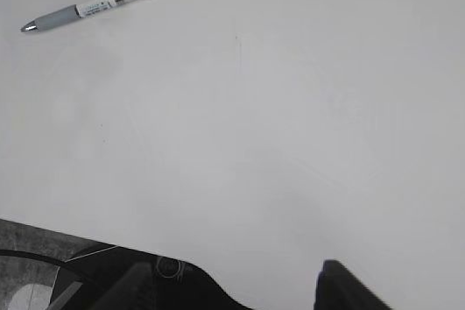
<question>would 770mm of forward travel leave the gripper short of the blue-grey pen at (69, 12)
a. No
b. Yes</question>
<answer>a</answer>
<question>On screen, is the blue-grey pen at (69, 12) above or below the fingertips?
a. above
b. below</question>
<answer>a</answer>
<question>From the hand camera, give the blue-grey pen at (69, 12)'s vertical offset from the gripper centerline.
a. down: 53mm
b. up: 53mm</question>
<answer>b</answer>
